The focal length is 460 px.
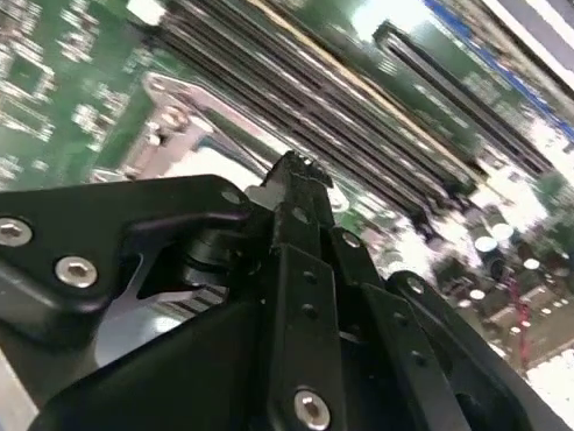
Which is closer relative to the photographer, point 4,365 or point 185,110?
point 4,365

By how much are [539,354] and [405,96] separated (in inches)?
5.47

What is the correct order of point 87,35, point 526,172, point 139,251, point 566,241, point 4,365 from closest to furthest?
1. point 4,365
2. point 139,251
3. point 87,35
4. point 526,172
5. point 566,241

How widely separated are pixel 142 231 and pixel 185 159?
11.2cm

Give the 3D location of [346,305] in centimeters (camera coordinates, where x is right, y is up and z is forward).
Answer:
(1.3, -2.0, 10.4)

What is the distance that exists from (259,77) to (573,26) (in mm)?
105

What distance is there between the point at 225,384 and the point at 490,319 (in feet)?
0.66

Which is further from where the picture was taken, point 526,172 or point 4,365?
point 526,172

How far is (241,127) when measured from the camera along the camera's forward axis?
190 millimetres

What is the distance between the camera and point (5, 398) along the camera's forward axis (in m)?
0.07

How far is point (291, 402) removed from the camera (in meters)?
0.06

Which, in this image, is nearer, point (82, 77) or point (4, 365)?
point (4, 365)

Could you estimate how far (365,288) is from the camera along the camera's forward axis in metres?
0.10

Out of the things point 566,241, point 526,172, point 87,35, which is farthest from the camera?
point 566,241

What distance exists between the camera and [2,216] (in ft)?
0.23

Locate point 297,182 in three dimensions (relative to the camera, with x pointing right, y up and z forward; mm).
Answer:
(3, 10, 139)

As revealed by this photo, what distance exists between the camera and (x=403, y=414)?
0.07 m

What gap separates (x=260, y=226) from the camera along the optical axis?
11.4 cm

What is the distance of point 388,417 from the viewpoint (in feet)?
0.25

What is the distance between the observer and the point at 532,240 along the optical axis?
224 millimetres

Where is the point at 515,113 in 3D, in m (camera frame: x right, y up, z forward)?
(0.090, 0.040, 0.186)

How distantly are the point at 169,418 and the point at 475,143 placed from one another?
17.2 centimetres

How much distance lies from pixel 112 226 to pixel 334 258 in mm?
55
